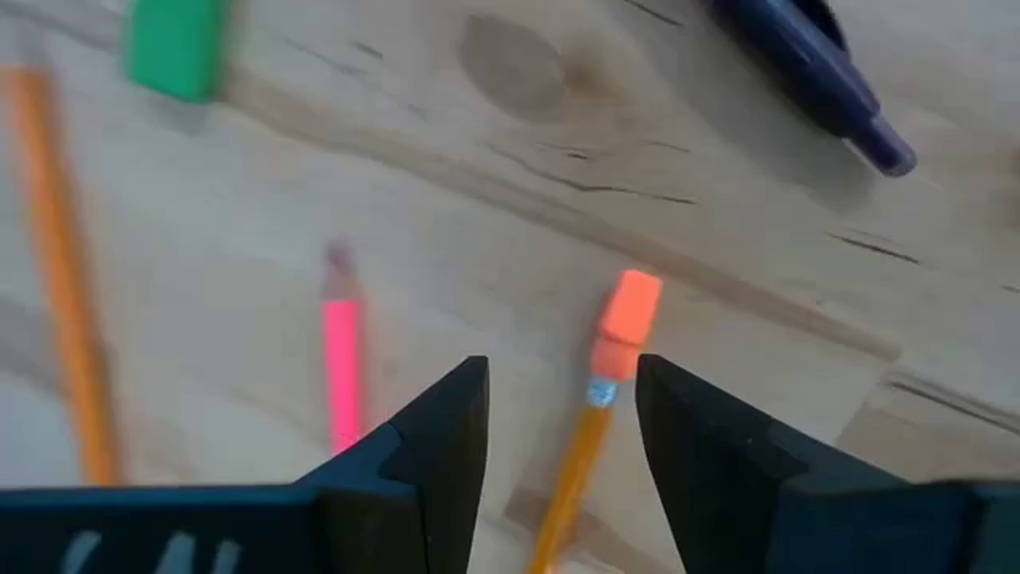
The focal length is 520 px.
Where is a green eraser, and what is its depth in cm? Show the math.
Pixel: (180, 40)
Endpoints: (123, 51), (228, 51)
Span in the image = 228 − 123 = 105 px
Real span ≈ 2.4 cm
Depth = focal length × real span / span in the image = 520 × 2.4 / 105 = 11.9 cm
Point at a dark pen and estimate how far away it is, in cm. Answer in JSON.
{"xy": [813, 72], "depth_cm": 9.4}
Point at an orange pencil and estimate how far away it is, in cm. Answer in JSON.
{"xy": [604, 370], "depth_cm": 12.4}
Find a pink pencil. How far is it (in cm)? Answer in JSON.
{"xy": [338, 354], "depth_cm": 13.9}
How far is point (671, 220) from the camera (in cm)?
11.4
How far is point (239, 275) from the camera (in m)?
0.14
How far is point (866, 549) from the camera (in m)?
0.05
